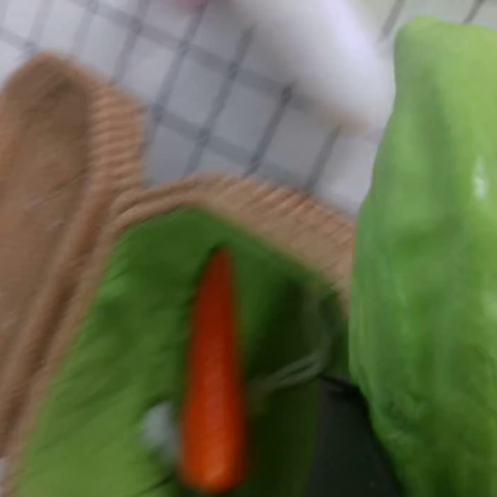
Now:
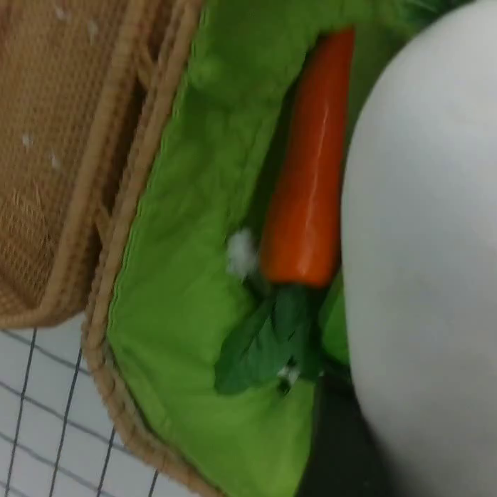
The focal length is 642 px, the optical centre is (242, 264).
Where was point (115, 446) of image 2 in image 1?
out of view
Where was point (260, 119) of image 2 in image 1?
[177, 315]
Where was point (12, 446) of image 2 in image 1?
out of view
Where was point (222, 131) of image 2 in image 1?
[139, 324]
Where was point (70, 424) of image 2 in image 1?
out of view
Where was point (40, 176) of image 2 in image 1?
[0, 328]
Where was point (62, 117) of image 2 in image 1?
[24, 283]
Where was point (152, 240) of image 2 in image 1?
[63, 411]
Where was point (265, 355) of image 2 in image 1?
out of view
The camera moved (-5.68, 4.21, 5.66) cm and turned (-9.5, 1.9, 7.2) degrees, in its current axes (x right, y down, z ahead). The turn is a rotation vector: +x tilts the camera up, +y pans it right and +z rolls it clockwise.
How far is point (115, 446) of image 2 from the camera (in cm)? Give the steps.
Match in image 1: out of view, so can't triangulate
Depth ~ 46.3 cm
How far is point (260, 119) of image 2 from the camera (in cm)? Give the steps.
Match in image 1: (177, 315)
Lens distortion: small
Without the rotation = (177, 315) rotated by (9.5, -1.9, -7.2) degrees = (156, 218)
Disparity in x = 156 - 260 = -104 px
Pixels from centre = 156 - 242 = -86 px
Depth = (focal length * move right - pixels from centre * move ahead) / disparity = (642 * (-5.68) - (-86) * 5.66) / (-104) = (-3646.56 - (-486.76)) / (-104) = -3159.8 / (-104) = 30.4 cm
